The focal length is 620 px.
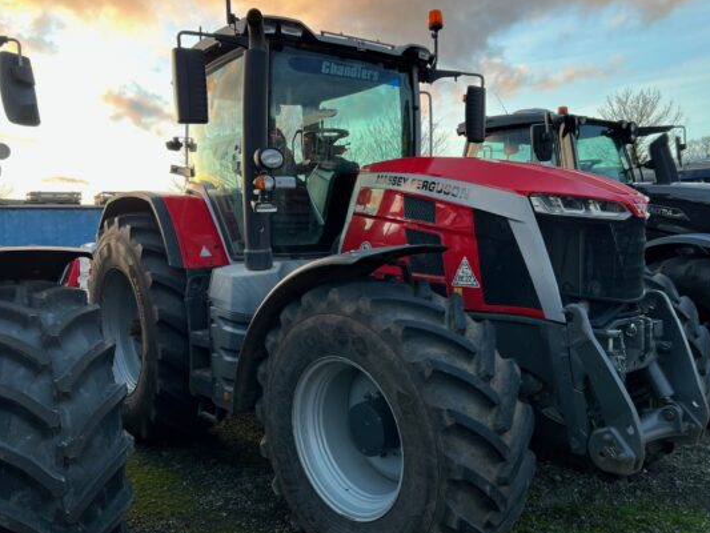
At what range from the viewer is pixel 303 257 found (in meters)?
3.59

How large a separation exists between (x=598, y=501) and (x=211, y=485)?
6.79 ft

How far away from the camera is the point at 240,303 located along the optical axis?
3313 millimetres

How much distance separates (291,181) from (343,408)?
4.00ft

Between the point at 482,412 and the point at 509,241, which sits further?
the point at 509,241

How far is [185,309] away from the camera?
3680 millimetres

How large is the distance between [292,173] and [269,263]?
531 mm

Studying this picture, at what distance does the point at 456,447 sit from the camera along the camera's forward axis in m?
2.17

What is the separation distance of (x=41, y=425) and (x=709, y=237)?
459 centimetres

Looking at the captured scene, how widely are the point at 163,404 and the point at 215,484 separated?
2.01 ft

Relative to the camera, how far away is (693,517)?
3104 millimetres

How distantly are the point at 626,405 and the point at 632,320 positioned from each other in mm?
509

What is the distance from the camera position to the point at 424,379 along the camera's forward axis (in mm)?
2233

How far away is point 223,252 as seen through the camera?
12.3ft

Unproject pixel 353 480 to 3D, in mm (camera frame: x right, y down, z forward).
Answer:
(-6, 946, 2746)

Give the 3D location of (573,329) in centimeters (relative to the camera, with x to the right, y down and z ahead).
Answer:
(91, 26, 256)

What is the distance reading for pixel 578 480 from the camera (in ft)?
11.4

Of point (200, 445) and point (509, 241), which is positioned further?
point (200, 445)

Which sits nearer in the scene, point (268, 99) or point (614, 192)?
point (614, 192)

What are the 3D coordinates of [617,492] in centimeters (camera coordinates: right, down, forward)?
(142, 123, 335)

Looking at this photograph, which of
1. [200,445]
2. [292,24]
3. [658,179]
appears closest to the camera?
[292,24]

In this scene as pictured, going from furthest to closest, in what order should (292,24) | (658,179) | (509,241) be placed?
(658,179)
(292,24)
(509,241)

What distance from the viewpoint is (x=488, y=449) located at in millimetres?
2163
